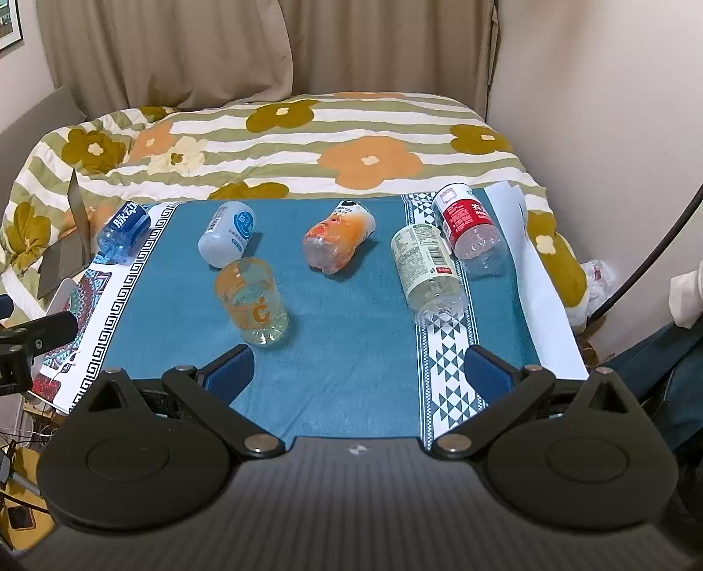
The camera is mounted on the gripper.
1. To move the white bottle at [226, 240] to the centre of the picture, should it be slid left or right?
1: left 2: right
2
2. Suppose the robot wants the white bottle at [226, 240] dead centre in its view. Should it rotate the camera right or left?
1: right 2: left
2
